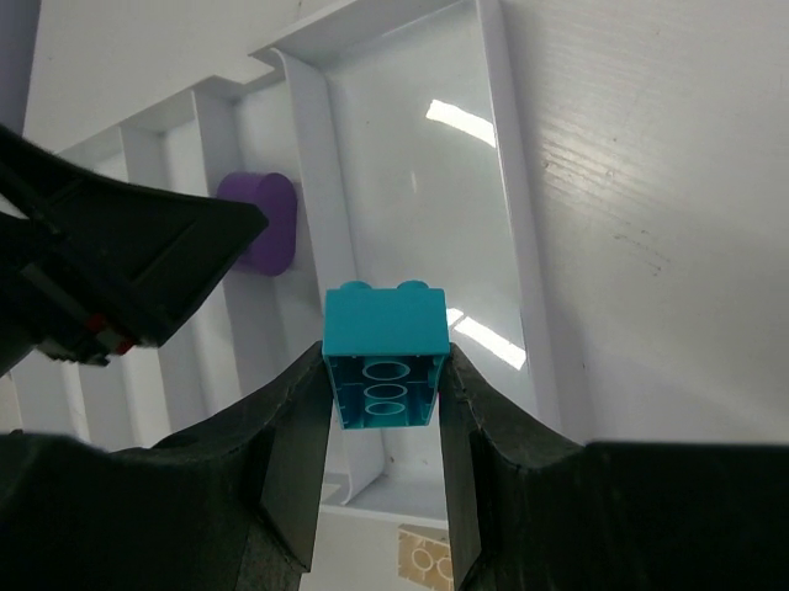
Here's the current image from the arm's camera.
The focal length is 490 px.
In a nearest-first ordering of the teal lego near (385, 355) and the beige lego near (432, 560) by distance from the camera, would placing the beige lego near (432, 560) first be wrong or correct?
Wrong
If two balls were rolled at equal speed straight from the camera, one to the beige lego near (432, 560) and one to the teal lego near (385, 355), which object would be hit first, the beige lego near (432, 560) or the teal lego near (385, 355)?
The teal lego
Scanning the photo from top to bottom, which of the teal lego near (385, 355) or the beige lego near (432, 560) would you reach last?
The beige lego
